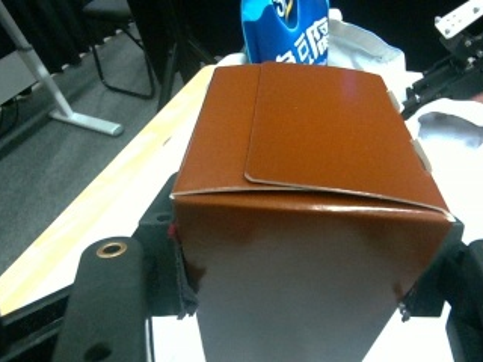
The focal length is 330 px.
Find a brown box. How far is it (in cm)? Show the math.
Position in the image: (311, 214)
Edges: (176, 214), (446, 209)
Size in pixels = √((446 − 176)² + (214 − 209)²) = 270 px
Actual size ≈ 5.3 cm
Distance from the camera = focal length × actual size / size in pixels = 330 × 5.3 / 270 = 6.5 cm
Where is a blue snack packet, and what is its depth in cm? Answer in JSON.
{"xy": [284, 24], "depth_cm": 32.2}
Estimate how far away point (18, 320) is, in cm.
6.4
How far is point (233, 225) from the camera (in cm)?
6.7
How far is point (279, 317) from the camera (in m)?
0.088
